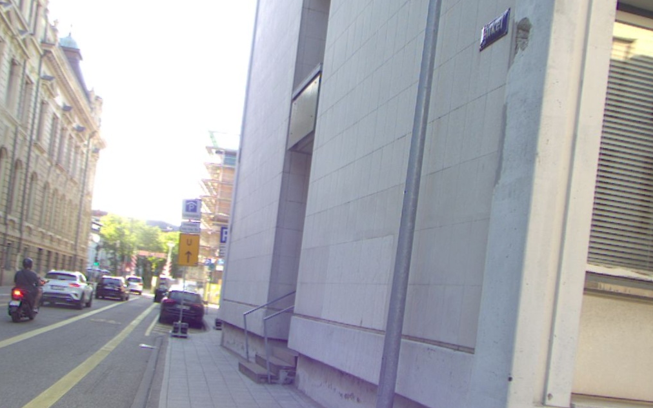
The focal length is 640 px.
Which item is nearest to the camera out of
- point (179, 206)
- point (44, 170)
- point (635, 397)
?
point (635, 397)

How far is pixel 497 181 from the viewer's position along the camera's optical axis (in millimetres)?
5031

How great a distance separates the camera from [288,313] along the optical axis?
11.9m

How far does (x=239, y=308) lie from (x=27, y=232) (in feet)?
108

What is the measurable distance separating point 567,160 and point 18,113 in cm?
3783

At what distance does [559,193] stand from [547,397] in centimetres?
137

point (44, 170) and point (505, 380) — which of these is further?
point (44, 170)

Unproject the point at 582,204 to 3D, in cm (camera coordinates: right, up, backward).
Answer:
(178, -3, -466)

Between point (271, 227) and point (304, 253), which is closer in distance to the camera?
point (304, 253)

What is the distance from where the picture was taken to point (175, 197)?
18068 millimetres

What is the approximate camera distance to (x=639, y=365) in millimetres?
4991

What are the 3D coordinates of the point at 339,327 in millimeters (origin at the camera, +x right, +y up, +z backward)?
(155, -1478, -7807)

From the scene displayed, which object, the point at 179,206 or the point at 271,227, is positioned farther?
the point at 179,206

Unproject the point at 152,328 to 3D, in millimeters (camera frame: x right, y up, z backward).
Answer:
(-5883, -4026, -20816)

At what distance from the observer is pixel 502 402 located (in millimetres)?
4404

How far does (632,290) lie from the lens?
16.4 feet

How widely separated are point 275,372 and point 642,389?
20.3ft

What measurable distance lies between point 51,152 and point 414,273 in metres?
46.8

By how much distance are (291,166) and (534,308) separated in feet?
26.8

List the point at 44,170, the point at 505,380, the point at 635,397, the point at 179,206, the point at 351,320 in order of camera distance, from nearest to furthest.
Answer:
the point at 505,380 → the point at 635,397 → the point at 351,320 → the point at 179,206 → the point at 44,170

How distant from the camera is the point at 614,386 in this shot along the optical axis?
4.90m

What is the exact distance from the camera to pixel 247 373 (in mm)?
10678

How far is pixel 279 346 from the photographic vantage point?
449 inches
